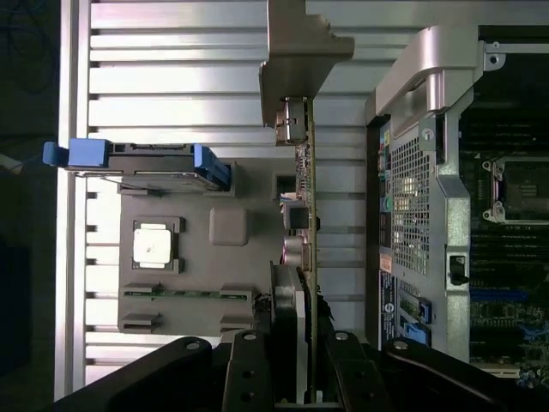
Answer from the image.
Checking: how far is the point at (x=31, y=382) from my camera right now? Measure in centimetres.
It's roughly 129.9 centimetres from the lens.
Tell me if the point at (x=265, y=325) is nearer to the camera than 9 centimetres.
no
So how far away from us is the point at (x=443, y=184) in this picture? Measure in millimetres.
Approximately 235 millimetres.
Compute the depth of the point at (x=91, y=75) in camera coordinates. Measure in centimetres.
About 41.1 centimetres.
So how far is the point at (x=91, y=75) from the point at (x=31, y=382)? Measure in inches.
Somewhere around 55.7 inches.
